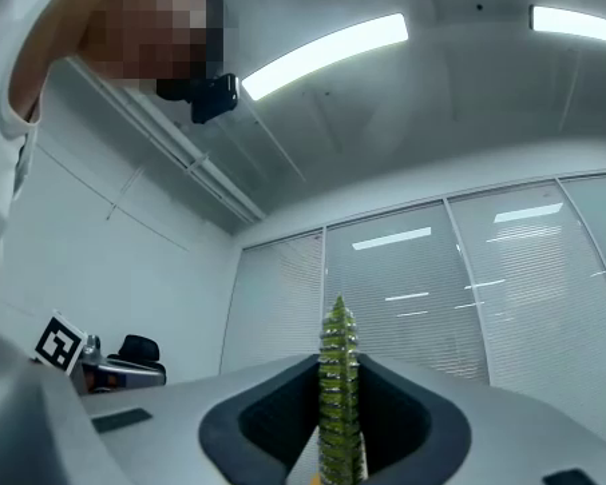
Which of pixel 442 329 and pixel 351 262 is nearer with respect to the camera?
pixel 442 329

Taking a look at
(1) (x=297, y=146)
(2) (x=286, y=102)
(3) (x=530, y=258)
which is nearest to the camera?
(3) (x=530, y=258)

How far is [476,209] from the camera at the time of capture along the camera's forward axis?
3.924 ft

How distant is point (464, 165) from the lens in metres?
1.419

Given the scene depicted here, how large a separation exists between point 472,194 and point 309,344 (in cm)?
177.8

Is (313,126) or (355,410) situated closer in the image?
(355,410)

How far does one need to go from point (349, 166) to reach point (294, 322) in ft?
5.691

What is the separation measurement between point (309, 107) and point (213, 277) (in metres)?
2.095

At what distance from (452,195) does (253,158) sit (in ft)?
7.500

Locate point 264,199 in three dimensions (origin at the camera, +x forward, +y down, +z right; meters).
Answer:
(2.722, -0.570, -0.523)

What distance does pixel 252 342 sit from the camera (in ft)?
5.568

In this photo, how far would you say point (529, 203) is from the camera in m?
0.957

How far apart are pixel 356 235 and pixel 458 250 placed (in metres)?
0.821

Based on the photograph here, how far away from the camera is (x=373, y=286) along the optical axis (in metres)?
1.370

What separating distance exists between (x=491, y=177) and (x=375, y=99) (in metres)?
1.477

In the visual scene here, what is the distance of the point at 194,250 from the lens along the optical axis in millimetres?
2180

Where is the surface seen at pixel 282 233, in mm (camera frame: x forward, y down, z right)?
(2165, -100, -213)

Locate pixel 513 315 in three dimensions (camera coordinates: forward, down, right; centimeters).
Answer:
(75.4, 43.1, 122.9)

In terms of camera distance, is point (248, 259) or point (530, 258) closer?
point (530, 258)

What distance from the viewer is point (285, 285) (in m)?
1.815

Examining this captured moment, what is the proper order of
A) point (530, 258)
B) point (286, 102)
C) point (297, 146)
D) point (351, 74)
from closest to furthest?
point (530, 258)
point (351, 74)
point (286, 102)
point (297, 146)

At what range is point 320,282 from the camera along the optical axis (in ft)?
5.357

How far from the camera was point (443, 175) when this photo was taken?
4.887 feet
